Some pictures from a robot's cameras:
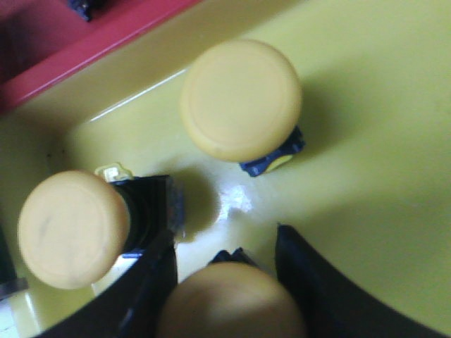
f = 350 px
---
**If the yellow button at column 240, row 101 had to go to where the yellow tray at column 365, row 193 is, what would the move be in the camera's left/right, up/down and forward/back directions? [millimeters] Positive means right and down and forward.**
[+62, +33, +61]

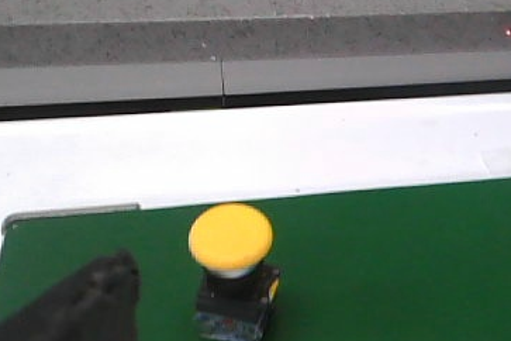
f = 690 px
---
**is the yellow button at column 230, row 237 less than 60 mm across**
yes

